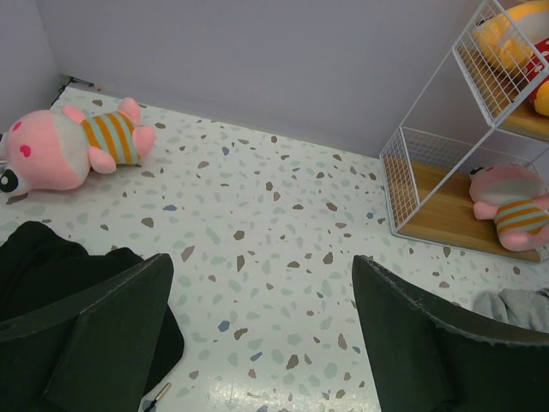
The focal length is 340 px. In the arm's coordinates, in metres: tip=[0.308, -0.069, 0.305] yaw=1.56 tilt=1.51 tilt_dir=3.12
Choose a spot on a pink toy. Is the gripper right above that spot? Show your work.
Pink toy: pixel (50, 149)
Spot straight below the gripper: (209, 388)
Gap right in the picture ≈ -0.232 m
Gap up in the picture ≈ 0.238 m
Picture right, in the arm's axes = (cos(yaw), sin(yaw)) = (cos(1.56), sin(1.56)) = (0.011, 1.000)
Picture up, in the arm's axes = (-sin(yaw), cos(yaw)) = (-1.000, 0.011)
Move = gap right × picture right + gap up × picture up = -0.232 × (0.011, 1.000) + 0.238 × (-1.000, 0.011) = (-0.241, -0.229) m
New position = tip + move = (0.308, -0.069) + (-0.241, -0.229) = (0.067, -0.298) m
Length of the move = √((-0.241)² + (-0.229)²) = 0.332 m
Lined up (within 0.02 m)? 0.332 ≥ 0.02, so no
